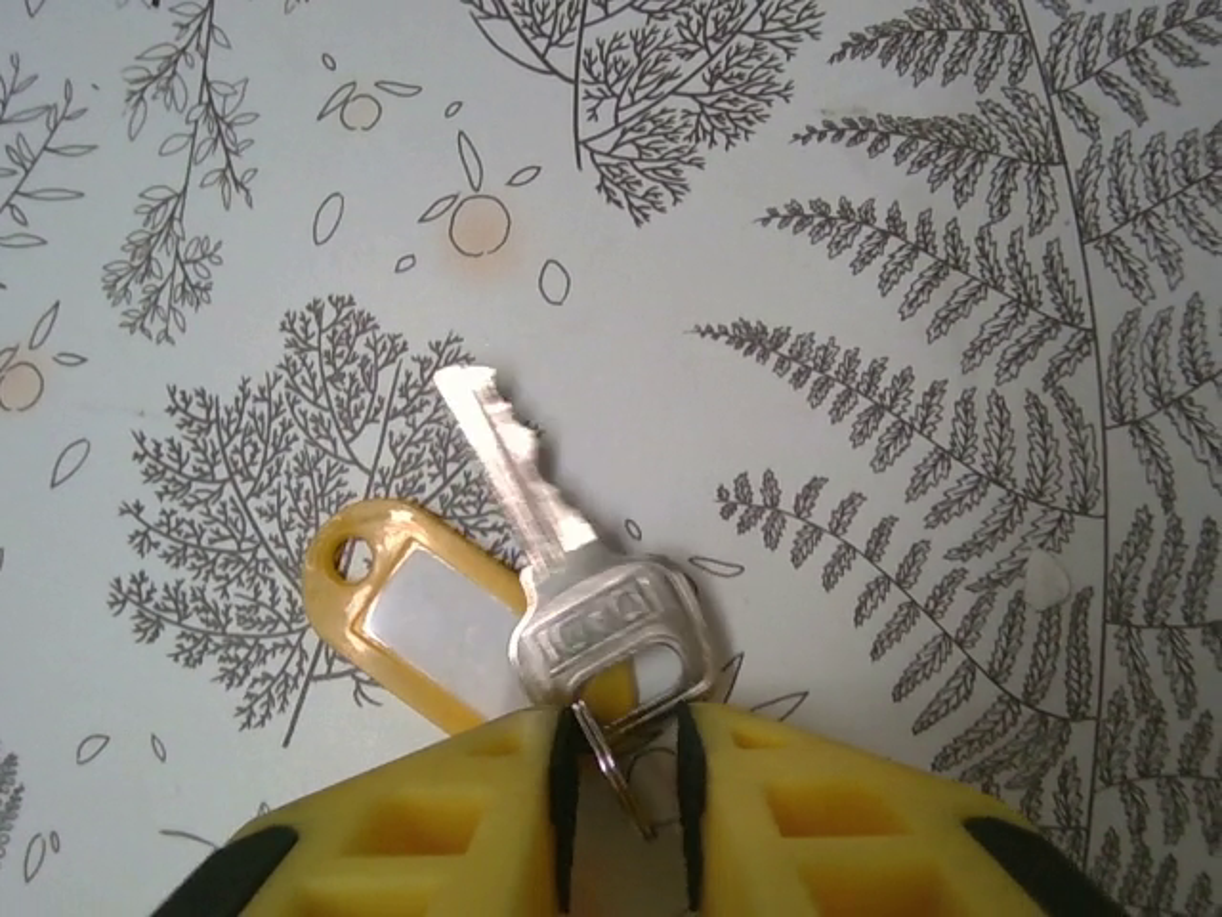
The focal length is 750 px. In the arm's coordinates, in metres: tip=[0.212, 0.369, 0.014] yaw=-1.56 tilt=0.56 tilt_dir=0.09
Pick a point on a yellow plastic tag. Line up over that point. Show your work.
Yellow plastic tag: pixel (422, 621)
Where the gripper would land: (626, 738)
Gap right in the image ~ -0.028 m
Gap up in the image ~ 0.015 m
Image right, in the arm's axes = (cos(yaw), sin(yaw)) = (cos(-1.56), sin(-1.56)) = (0.011, -1.000)
Image up, in the arm's axes = (-sin(yaw), cos(yaw)) = (1.000, 0.011)
Move = gap right * image right + gap up * image up = -0.028 * (0.011, -1.000) + 0.015 * (1.000, 0.011) = (0.015, 0.028) m
Goal = tip + move = (0.212, 0.369) + (0.015, 0.028) = (0.227, 0.397) m
Distance to move = sqrt(0.015**2 + 0.028**2) = 0.032 m
Lined up already (within 0.02 m)? 0.032 >= 0.02, so no
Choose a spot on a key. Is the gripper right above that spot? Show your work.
Key: pixel (604, 606)
Where the gripper would land: (626, 738)
Gap right in the image ~ -0.003 m
Gap up in the image ~ 0.017 m
Image right, in the arm's axes = (cos(yaw), sin(yaw)) = (cos(-1.56), sin(-1.56)) = (0.011, -1.000)
Image up, in the arm's axes = (-sin(yaw), cos(yaw)) = (1.000, 0.011)
Move = gap right * image right + gap up * image up = -0.003 * (0.011, -1.000) + 0.017 * (1.000, 0.011) = (0.017, 0.003) m
Goal = tip + move = (0.212, 0.369) + (0.017, 0.003) = (0.229, 0.372) m
Distance to move = sqrt(0.017**2 + 0.003**2) = 0.017 m
Lined up (within 0.02 m)? 0.017 < 0.02, so yes
